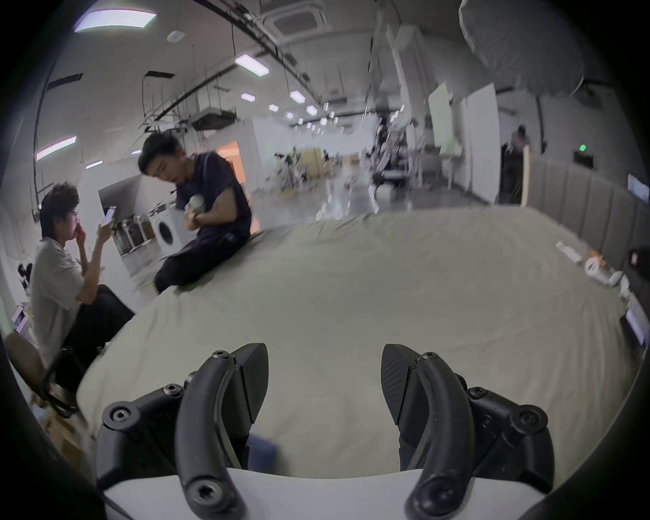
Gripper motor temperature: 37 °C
Does point (336, 320) lie farther from the camera than the bed at (351, 281)? (Y/N)
N
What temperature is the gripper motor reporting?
37 °C
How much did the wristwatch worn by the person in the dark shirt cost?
The photo can't show what the watch cost.
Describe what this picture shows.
A gripper with two black jaws faces a large bed with a pale sheet, with two people sitting at its left side in a big, open indoor space with more equipment in the background.
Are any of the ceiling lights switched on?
Yes, several are lit.
Of point (409, 128) and point (355, 353), which one is farther from the camera?
point (409, 128)
